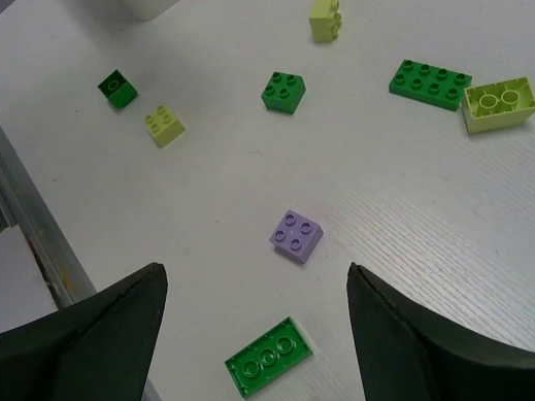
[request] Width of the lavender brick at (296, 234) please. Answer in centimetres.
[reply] 3.6 centimetres
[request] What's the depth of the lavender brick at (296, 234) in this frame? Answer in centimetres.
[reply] 33.2 centimetres
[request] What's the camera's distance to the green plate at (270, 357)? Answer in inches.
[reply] 12.4 inches
